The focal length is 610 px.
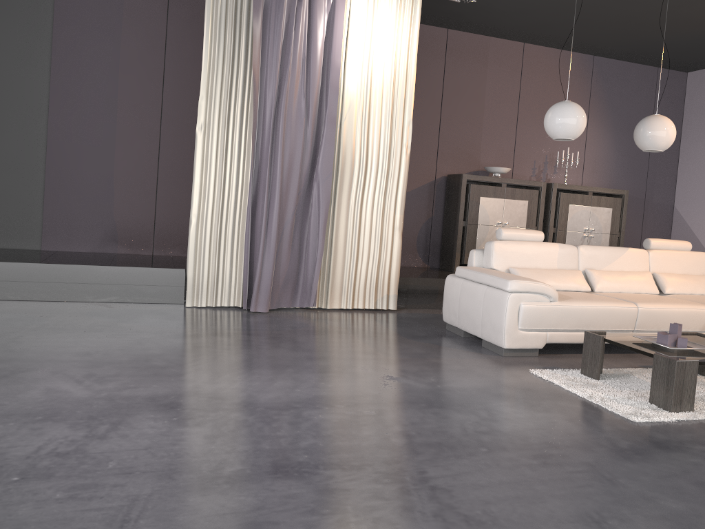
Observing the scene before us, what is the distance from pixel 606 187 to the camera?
768 cm

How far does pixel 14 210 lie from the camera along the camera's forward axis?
18.5 feet

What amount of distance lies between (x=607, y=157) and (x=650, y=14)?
2.15 m

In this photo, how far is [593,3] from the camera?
5.72 metres

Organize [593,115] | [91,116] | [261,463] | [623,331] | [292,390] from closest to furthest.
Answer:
[261,463] < [292,390] < [623,331] < [91,116] < [593,115]

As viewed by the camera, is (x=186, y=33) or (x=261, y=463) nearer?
(x=261, y=463)

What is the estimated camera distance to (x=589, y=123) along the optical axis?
24.7ft

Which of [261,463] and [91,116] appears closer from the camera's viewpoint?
[261,463]

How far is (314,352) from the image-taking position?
12.7 ft

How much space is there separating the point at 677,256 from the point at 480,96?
2806 millimetres

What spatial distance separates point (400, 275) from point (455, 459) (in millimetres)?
3581

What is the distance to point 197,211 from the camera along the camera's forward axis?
5009mm

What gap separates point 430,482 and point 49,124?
5.06 m

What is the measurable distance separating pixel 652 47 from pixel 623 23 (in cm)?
103

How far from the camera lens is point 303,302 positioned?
526 cm

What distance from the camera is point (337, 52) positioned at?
5.13 meters

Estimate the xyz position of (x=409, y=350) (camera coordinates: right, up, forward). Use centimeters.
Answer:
(38, -78, 412)

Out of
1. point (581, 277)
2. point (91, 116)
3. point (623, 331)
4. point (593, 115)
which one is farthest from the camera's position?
point (593, 115)

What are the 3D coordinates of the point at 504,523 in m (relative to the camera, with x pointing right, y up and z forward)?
(0.47, -0.90, 1.90)

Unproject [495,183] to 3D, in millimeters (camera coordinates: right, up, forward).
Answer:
(1609, 572, 6869)

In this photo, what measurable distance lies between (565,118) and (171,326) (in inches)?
126

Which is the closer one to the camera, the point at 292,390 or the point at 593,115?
the point at 292,390

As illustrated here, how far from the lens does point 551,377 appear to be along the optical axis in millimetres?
3650
